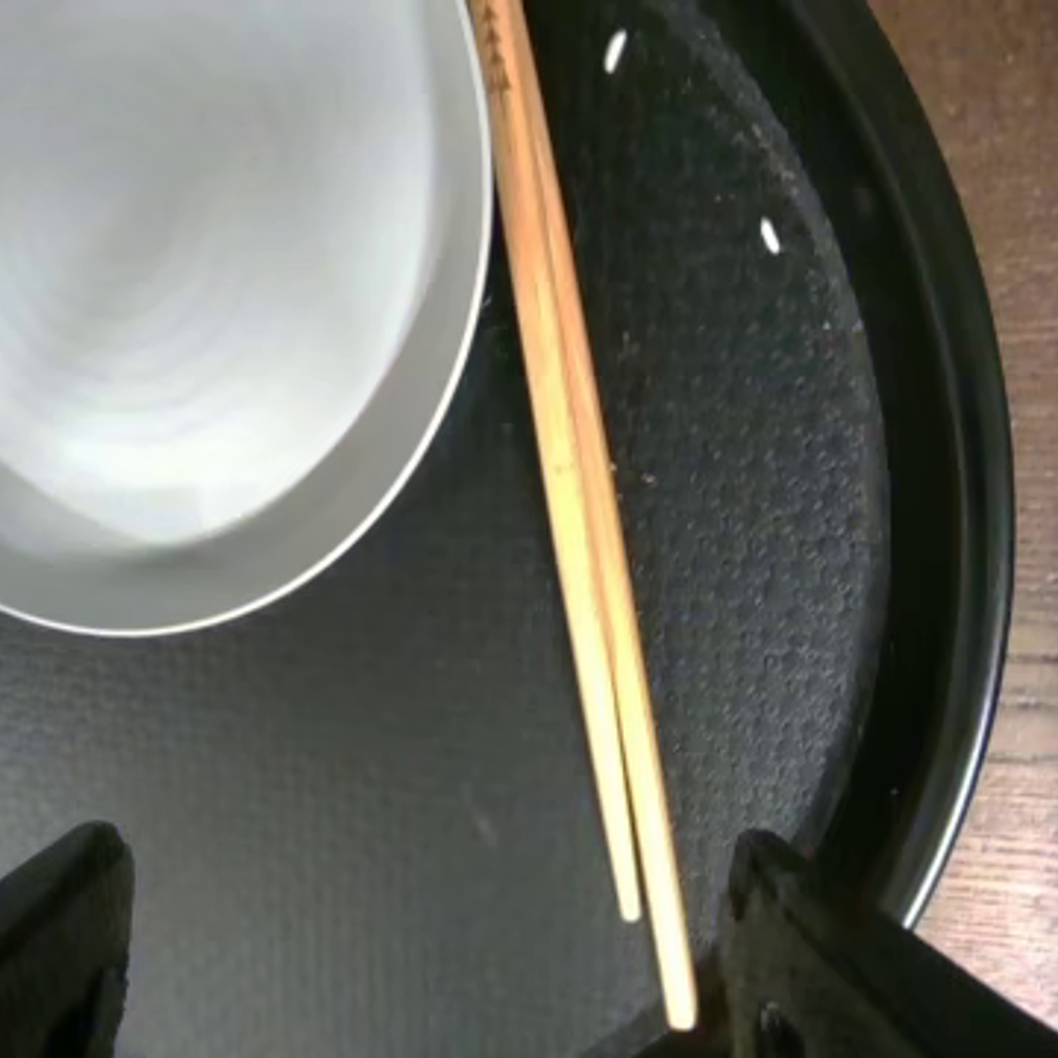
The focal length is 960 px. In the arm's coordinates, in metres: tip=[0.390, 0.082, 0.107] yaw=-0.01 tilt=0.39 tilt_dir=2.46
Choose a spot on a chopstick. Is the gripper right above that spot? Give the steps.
Chopstick: pixel (568, 427)
Going straight down, the gripper lands at: (580, 612)
Offset right in the image: about -0.003 m
Offset up in the image: about 0.036 m
Image right, in the arm's axes = (cos(yaw), sin(yaw)) = (cos(-0.01), sin(-0.01)) = (1.000, -0.010)
Image up, in the arm's axes = (-sin(yaw), cos(yaw)) = (0.010, 1.000)
Move = offset right * image right + offset up * image up = -0.003 * (1.000, -0.010) + 0.036 * (0.010, 1.000) = (-0.003, 0.036) m
Goal = tip + move = (0.390, 0.082) + (-0.003, 0.036) = (0.387, 0.118) m
Length of the move = sqrt((-0.003)^2 + 0.036^2) = 0.036 m
Lined up (within 0.02 m)? 0.036 >= 0.02, so no
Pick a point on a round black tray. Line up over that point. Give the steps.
Round black tray: pixel (327, 753)
Going straight down, the gripper lands at: (580, 612)
Offset right in the image: about -0.061 m
Offset up in the image: about -0.044 m
Image right, in the arm's axes = (cos(yaw), sin(yaw)) = (cos(-0.01), sin(-0.01)) = (1.000, -0.010)
Image up, in the arm's axes = (-sin(yaw), cos(yaw)) = (0.010, 1.000)
Move = offset right * image right + offset up * image up = -0.061 * (1.000, -0.010) + (-0.044) * (0.010, 1.000) = (-0.061, -0.043) m
Goal = tip + move = (0.390, 0.082) + (-0.061, -0.043) = (0.329, 0.039) m
Length of the move = sqrt((-0.061)^2 + (-0.043)^2) = 0.075 m
Lined up to begin with (within 0.02 m)? 0.075 >= 0.02, so no
